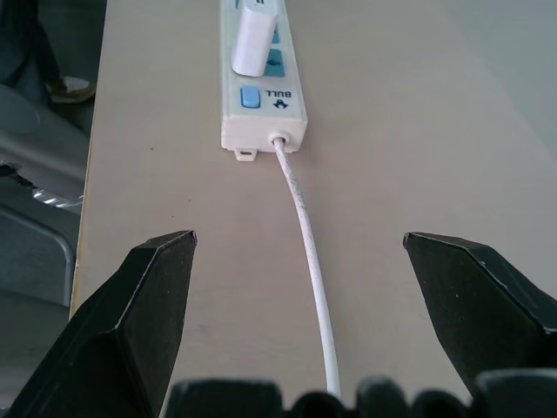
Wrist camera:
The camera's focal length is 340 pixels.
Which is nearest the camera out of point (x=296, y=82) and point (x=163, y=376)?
point (x=163, y=376)
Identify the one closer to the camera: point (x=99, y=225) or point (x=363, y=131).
point (x=99, y=225)
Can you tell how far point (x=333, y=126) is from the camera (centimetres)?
approx. 29.6 cm
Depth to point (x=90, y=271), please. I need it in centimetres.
approx. 19.2 cm
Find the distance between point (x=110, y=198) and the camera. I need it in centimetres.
approx. 21.8 cm
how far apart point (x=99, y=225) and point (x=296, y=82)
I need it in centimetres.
approx. 16.4 cm
